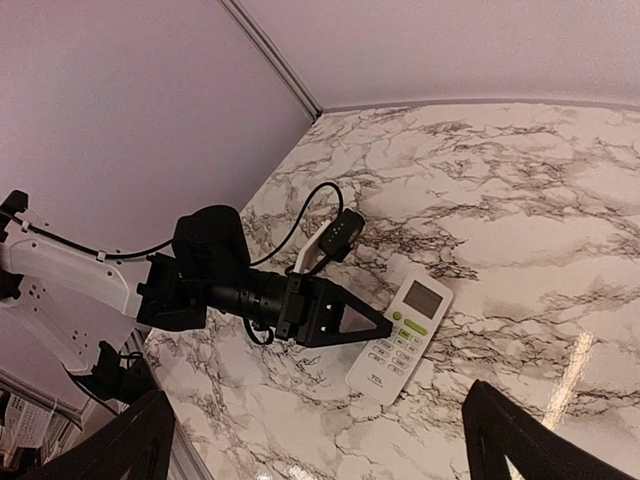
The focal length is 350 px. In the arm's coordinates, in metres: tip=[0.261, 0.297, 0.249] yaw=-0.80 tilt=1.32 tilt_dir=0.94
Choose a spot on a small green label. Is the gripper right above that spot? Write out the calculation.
Small green label: at (410, 324)
Going straight down, the gripper lands at: (466, 463)
Offset right in the image ≈ -0.023 m
Offset up in the image ≈ 0.146 m
Image right, in the arm's axes = (cos(yaw), sin(yaw)) = (cos(-0.80), sin(-0.80)) = (0.697, -0.717)
Image up, in the arm's axes = (-sin(yaw), cos(yaw)) = (0.717, 0.697)
Move = offset right · image right + offset up · image up = -0.023 · (0.697, -0.717) + 0.146 · (0.717, 0.697) = (0.089, 0.118) m
Goal = tip + move = (0.261, 0.297) + (0.089, 0.118) = (0.350, 0.415) m
Distance to move = √(0.089² + 0.118²) = 0.148 m
Lined up (within 0.02 m)? 0.148 ≥ 0.02, so no
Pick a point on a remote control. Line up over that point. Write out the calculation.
Remote control: at (385, 364)
Going straight down, the gripper lands at: (466, 463)
Offset right in the image ≈ -0.055 m
Offset up in the image ≈ 0.110 m
Image right, in the arm's axes = (cos(yaw), sin(yaw)) = (cos(-0.80), sin(-0.80)) = (0.697, -0.717)
Image up, in the arm's axes = (-sin(yaw), cos(yaw)) = (0.717, 0.697)
Move = offset right · image right + offset up · image up = -0.055 · (0.697, -0.717) + 0.110 · (0.717, 0.697) = (0.041, 0.116) m
Goal = tip + move = (0.261, 0.297) + (0.041, 0.116) = (0.302, 0.413) m
Distance to move = √(0.041² + 0.116²) = 0.123 m
Lined up before moving (within 0.02 m)? 0.123 ≥ 0.02, so no
